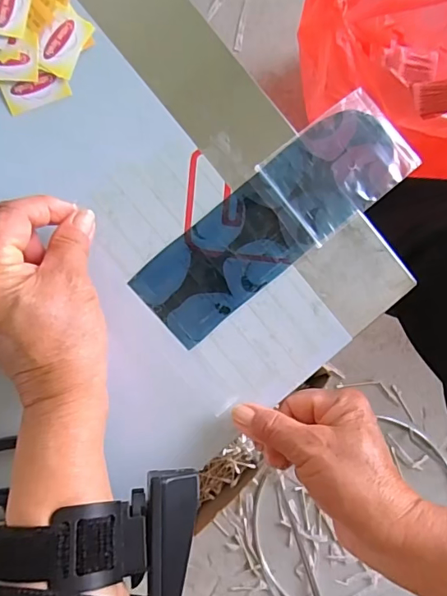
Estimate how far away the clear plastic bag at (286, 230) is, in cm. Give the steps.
Endpoints: (155, 315), (390, 125)
Actual span ≈ 19.8 cm
Span in the image = √((390 - 155)² + (315 - 125)²) = 302 px
Focal length ≈ 470 px
Depth = focal length · actual span / span in the image = 470 · 19.8 / 302 = 30.8 cm
